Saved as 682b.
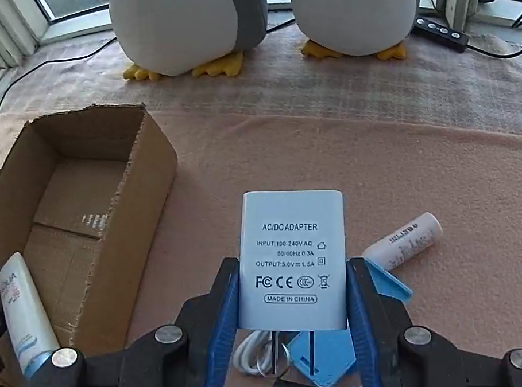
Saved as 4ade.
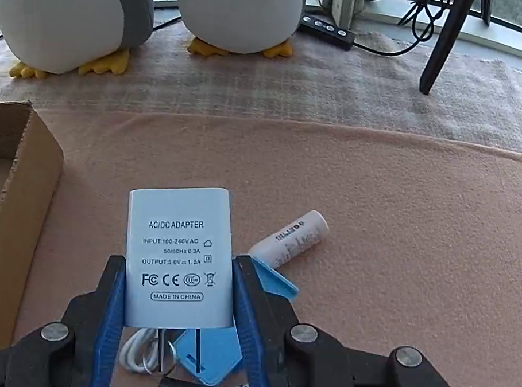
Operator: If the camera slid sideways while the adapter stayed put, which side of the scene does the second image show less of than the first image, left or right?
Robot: left
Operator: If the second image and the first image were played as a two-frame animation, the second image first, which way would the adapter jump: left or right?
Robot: right
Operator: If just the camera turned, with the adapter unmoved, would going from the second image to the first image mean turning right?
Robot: no
